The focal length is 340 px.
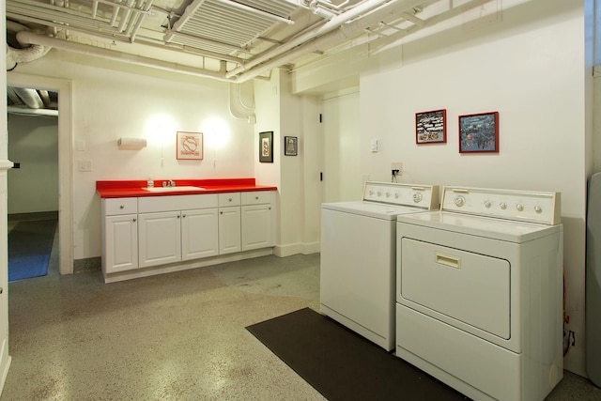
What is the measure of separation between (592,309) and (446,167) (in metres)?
1.25

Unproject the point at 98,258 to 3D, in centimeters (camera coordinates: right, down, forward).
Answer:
(-238, 68, 400)

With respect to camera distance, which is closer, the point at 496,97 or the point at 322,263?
the point at 496,97

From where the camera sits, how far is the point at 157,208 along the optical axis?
3762 millimetres

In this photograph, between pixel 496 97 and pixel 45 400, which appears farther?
pixel 496 97

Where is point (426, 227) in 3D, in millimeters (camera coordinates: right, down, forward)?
(725, 156, 1954)

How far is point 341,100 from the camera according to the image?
4441 millimetres

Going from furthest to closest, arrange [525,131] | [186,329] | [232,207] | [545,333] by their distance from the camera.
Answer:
1. [232,207]
2. [186,329]
3. [525,131]
4. [545,333]

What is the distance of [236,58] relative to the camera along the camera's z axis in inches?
154

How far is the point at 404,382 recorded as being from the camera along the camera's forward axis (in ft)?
6.39

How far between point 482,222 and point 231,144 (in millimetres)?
3719

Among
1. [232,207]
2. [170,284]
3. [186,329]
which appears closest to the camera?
[186,329]

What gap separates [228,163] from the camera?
4898 mm

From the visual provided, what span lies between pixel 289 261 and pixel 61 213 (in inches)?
105

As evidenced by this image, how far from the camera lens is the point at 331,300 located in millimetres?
2705

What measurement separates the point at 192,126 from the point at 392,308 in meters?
3.56

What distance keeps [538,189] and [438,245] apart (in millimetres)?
835

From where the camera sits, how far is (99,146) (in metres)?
3.97

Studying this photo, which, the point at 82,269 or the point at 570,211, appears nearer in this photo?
the point at 570,211

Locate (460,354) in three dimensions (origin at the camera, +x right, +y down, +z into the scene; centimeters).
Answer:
(85, 82, 180)

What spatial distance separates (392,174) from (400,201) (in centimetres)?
44

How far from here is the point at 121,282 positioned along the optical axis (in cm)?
363

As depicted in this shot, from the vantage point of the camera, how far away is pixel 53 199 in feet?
27.2
